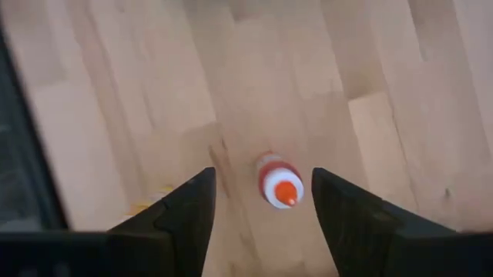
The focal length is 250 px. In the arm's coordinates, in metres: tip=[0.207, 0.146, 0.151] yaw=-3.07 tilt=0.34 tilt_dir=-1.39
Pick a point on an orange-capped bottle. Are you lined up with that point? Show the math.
Orange-capped bottle: at (280, 178)
Going straight down, the gripper lands at: (261, 152)
Error right in the picture: about 0.011 m
Error up in the picture: about -0.011 m
Picture right, in the arm's axes = (cos(yaw), sin(yaw)) = (cos(-3.07), sin(-3.07)) = (-0.997, -0.072)
Picture up, in the arm's axes = (-sin(yaw), cos(yaw)) = (0.072, -0.997)
Move = error right * picture right + error up * picture up = 0.011 * (-0.997, -0.072) + (-0.011) * (0.072, -0.997) = (-0.012, 0.010) m
New position = tip + move = (0.207, 0.146) + (-0.012, 0.010) = (0.195, 0.156) m
Length of the move = sqrt((-0.012)^2 + 0.010^2) = 0.016 m
Lined up (within 0.02 m)? 0.016 < 0.02, so yes
